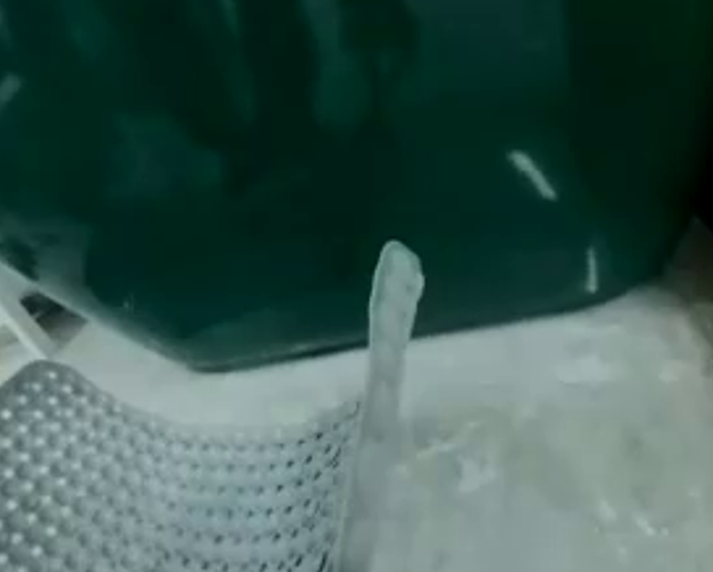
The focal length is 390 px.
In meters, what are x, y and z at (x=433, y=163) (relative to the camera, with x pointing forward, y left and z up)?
(0.339, -0.064, 0.104)

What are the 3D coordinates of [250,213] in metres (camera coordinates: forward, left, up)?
(0.381, 0.100, 0.070)

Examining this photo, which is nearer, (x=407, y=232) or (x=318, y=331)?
(x=407, y=232)

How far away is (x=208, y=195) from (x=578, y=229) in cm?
35.1

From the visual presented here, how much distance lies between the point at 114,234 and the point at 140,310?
122mm

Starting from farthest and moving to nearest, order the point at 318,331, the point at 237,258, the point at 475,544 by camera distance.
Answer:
the point at 318,331 → the point at 237,258 → the point at 475,544

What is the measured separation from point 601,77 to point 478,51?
97 millimetres

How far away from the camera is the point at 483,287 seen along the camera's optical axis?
42.4 cm

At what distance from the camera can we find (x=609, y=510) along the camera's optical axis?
0.23m

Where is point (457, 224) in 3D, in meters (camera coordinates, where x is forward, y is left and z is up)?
(0.375, -0.093, 0.060)

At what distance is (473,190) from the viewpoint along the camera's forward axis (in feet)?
1.15

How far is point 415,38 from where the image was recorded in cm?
27.4

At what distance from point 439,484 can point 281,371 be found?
0.927 ft

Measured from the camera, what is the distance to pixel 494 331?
45.6 cm

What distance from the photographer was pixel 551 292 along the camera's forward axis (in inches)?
16.71

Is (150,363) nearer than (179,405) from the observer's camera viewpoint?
No

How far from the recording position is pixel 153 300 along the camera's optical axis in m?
0.47

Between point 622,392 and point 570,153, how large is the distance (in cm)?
22.3

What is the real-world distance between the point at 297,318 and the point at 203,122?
0.783 feet

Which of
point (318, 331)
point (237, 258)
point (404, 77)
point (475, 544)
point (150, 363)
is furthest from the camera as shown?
point (150, 363)

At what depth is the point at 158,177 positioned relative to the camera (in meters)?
0.36

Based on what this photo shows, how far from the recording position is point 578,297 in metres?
0.43

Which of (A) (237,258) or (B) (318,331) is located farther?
(B) (318,331)
